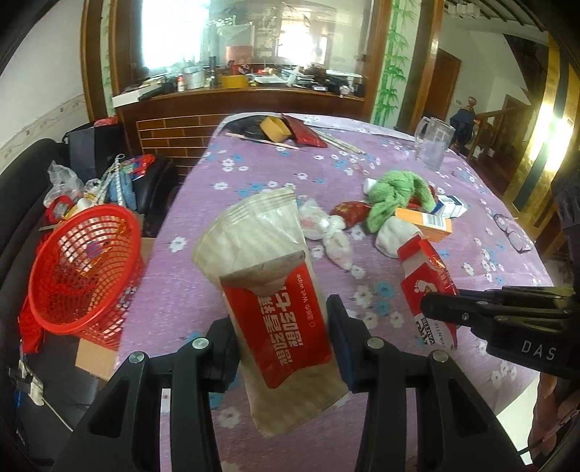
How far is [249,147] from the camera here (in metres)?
0.474

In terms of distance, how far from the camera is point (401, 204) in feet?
1.050

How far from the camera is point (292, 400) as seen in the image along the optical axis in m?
0.093

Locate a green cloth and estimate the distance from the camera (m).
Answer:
(398,195), 0.320 m

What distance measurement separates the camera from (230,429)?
0.437 ft

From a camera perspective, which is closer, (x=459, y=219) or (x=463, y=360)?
(x=463, y=360)

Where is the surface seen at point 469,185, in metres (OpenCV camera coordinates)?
(0.571, -0.180, 0.513)

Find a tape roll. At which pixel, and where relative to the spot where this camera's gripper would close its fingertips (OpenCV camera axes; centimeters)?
[275, 129], offset (-3.1, -30.2, 34.6)

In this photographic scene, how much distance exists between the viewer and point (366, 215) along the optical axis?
314 mm

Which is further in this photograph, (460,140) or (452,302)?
(460,140)

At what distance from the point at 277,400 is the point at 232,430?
9.7 cm

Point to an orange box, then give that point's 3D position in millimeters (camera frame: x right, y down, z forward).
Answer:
[424,223], at (200, -28, 283)

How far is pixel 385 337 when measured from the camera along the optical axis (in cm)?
20.7

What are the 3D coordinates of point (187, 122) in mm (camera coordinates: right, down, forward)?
(-453, -537, 817)

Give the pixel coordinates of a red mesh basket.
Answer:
(87, 269)

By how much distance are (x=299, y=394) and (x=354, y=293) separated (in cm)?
16.6

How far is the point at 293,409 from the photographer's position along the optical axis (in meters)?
0.092

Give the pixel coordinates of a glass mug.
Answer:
(433, 142)

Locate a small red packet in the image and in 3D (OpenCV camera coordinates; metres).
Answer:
[349, 212], at (0.084, -0.042, 0.297)

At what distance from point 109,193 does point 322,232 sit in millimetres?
923

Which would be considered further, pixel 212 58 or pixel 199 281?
pixel 212 58

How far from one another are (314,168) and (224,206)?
205 mm

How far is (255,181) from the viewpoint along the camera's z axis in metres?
0.383
